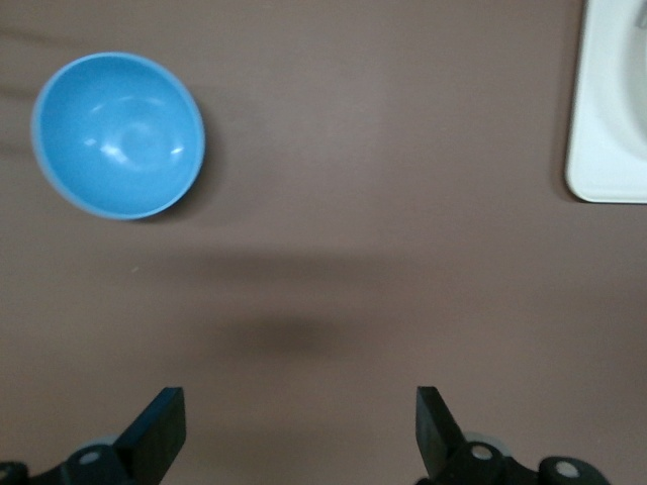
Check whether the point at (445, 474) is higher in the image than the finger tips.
No.
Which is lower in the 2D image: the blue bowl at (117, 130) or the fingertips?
In the 2D image, the fingertips appear lower than the blue bowl at (117, 130).
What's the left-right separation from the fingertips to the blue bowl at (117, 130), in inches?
7.1 in left, more or less.
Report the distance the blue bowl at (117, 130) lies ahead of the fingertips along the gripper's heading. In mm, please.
Roughly 205 mm ahead of the tips.
